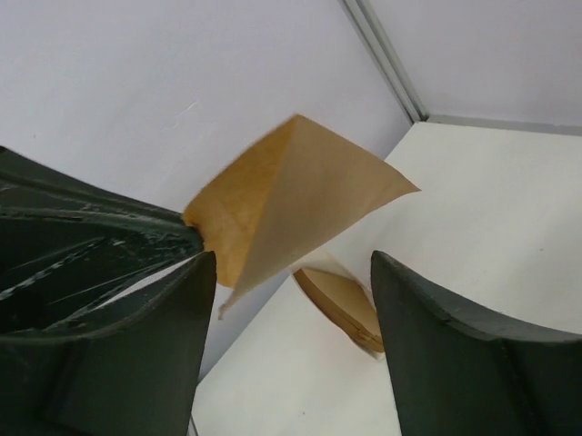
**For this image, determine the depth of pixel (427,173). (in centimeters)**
approximately 62 centimeters

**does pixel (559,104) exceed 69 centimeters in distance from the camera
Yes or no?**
no

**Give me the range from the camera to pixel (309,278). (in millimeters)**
approximately 479 millimeters

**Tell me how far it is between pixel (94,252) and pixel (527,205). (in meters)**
approximately 0.51 meters

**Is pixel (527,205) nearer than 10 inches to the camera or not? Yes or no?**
no

